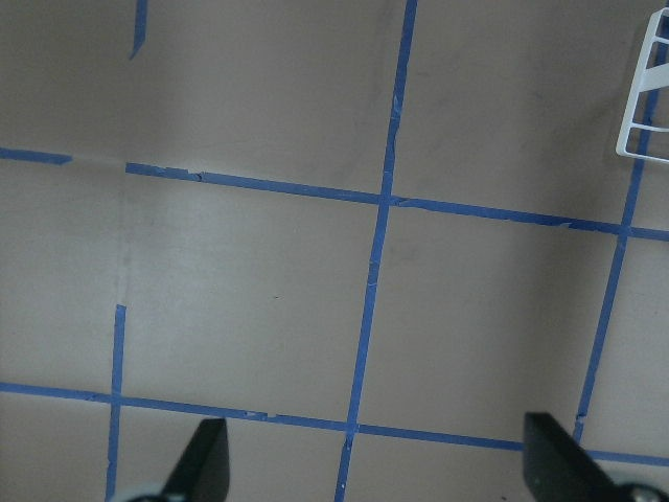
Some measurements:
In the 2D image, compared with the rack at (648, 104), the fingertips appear lower.
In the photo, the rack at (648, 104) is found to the right of the gripper.
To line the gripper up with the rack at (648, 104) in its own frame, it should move 28 centimeters right and 16 centimeters up.
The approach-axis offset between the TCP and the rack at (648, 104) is 31 centimeters.
